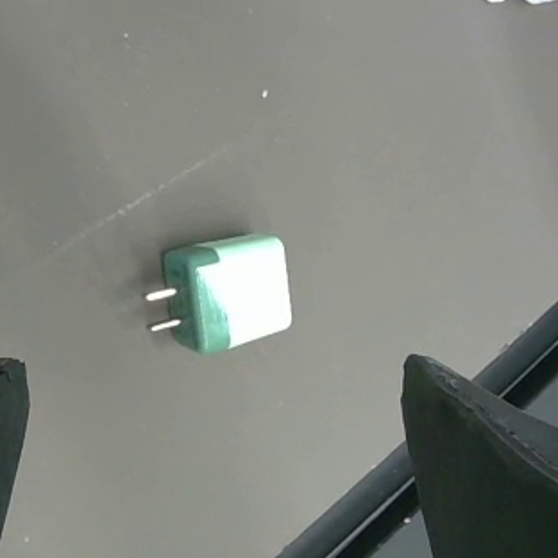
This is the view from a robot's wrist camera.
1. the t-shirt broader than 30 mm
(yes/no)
t-shirt not visible
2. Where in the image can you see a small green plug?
229,297
